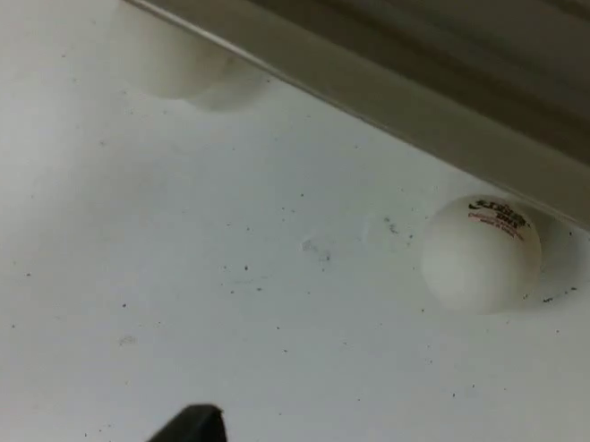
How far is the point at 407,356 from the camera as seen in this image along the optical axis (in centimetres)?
28.8

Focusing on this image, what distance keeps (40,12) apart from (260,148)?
0.342ft

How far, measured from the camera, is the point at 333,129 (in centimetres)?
29.8

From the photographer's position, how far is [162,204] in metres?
0.32

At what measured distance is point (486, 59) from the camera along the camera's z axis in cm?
28.1

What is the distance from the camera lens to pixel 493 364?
0.28 meters

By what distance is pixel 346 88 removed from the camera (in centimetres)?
20.4

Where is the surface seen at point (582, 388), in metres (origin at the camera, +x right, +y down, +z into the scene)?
(0.099, 0.058, 0.270)

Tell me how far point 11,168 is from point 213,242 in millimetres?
87

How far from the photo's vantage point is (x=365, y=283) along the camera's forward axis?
0.29m

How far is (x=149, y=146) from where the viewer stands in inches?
12.55

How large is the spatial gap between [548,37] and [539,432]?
0.454ft

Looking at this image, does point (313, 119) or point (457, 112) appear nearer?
point (457, 112)

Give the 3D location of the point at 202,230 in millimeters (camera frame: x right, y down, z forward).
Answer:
(-34, 4, 312)

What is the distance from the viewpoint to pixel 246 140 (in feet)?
1.01

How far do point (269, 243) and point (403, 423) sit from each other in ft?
0.27

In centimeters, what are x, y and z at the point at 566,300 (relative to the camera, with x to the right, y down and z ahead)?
(9.4, 2.7, 27.3)

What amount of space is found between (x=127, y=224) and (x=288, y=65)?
134mm

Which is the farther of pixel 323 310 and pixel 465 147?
pixel 323 310

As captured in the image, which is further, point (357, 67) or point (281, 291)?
point (281, 291)

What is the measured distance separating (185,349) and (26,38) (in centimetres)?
13.6
